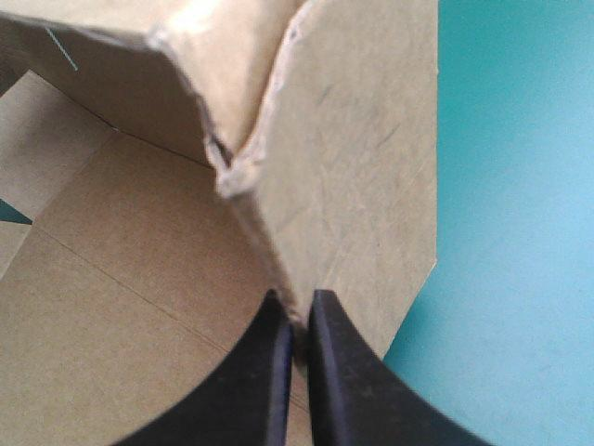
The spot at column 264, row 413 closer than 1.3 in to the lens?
No
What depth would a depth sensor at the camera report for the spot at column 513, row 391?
Seen from the camera, the spot at column 513, row 391 lies at a depth of 9.8 in.
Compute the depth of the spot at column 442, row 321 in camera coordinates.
The spot at column 442, row 321 sits 10.9 in from the camera.
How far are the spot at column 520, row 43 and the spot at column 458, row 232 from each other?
Going straight from the spot at column 520, row 43 to the spot at column 458, row 232 covers 6.7 in.
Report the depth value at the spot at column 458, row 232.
The distance from the camera to the spot at column 458, row 232 comes out to 11.8 in.
